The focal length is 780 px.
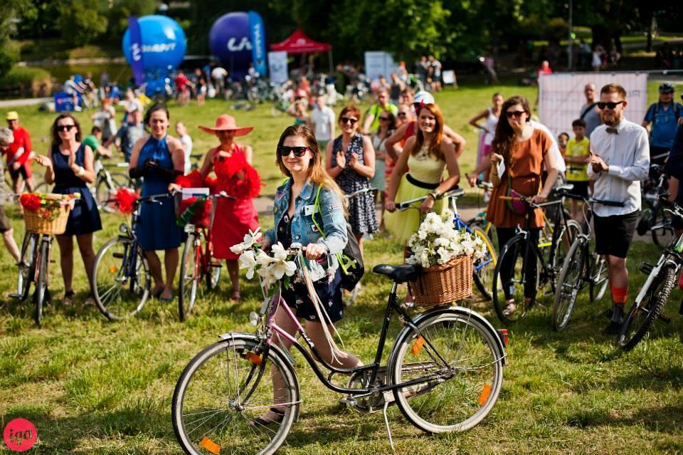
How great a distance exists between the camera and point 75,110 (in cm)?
3441

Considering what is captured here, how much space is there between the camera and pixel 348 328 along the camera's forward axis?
689 cm

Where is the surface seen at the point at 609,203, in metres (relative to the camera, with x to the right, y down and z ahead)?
(2.14, -0.19, 6.25)

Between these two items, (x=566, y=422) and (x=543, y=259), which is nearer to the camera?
(x=566, y=422)

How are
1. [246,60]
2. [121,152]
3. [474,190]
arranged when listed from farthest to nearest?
[246,60] → [121,152] → [474,190]

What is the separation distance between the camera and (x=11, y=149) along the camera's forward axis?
1202 cm

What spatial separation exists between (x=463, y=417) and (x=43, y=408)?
2.91 meters

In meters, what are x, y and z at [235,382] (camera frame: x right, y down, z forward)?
(-0.60, 0.87, 4.43)

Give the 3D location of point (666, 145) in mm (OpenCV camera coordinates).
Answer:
(4412, -1112, 10641)

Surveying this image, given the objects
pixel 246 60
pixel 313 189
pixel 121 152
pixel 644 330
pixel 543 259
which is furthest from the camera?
pixel 246 60

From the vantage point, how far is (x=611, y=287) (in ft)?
21.5

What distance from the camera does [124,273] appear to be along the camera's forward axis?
7562 millimetres

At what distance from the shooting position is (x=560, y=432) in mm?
4836

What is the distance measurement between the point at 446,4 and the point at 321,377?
36.9 metres

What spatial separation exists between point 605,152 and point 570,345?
62.3 inches

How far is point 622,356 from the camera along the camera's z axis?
5.96 metres

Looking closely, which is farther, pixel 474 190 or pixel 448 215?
pixel 474 190

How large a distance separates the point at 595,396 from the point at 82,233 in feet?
16.2

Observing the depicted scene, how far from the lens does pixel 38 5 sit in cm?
5594

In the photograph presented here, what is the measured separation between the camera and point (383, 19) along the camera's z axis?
126 ft

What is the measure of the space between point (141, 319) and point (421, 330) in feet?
12.1

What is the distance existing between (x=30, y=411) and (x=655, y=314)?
449 cm

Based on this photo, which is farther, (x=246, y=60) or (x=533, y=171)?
(x=246, y=60)
